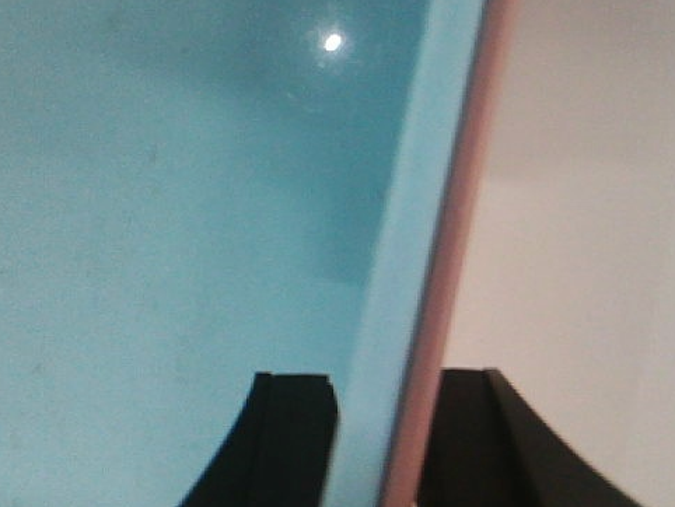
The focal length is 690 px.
- depth of the point at <642, 345>
(Unit: centimeters) Roughly is fine.
- The depth is 20 cm.
- Any idea how far the point at <642, 345> is from the point at <427, 439> in centimeters? Roughly is fine.
- Around 13 cm, point to point.
- Depth estimate for the point at <276, 210>, please. (Unit: centimeters) Roughly is fine.
- Close to 21 cm.
- How far does the point at <521, 151> lie from the point of view of this shot in centimeters? Roughly is fine.
- It's 22 cm away.
- The point at <109, 399> farther than the point at <427, 439> by in centimeters? Roughly is fine.
- It's 11 cm deeper.
- Tell me the distance from the viewpoint to the point at <348, 322>. (Unit: centimeters) Roughly is fine.
- Around 21 cm.
- Roughly how far is the point at <109, 399> from the point at <521, 151> in the actual scene in centimeters? Roughly is fine.
- My estimate is 15 cm.
